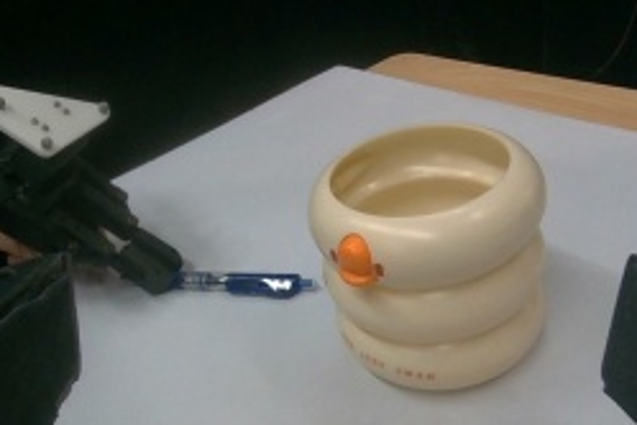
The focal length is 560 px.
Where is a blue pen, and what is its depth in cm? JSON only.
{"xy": [259, 285], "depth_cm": 35.7}
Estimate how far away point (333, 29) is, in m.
1.161
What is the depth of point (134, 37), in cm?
93.9
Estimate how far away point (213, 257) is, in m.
0.408
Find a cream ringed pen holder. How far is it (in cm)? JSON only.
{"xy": [387, 229], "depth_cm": 21.6}
